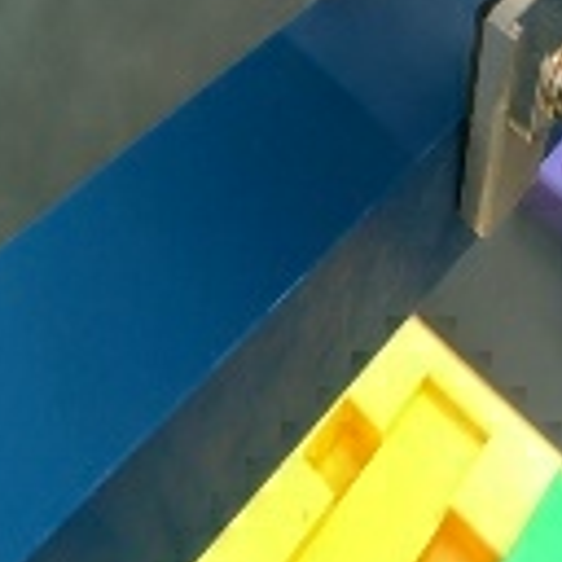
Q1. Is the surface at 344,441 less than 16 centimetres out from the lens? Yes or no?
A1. No.

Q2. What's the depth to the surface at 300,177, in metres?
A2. Close to 0.126 metres.

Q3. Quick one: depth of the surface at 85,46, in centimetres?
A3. It's 39.1 centimetres away.

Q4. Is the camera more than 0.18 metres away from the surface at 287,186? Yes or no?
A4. No.

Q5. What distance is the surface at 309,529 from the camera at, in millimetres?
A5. It's roughly 308 millimetres from the lens.

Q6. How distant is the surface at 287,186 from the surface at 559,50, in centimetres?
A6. Best guess: 5.0 centimetres.

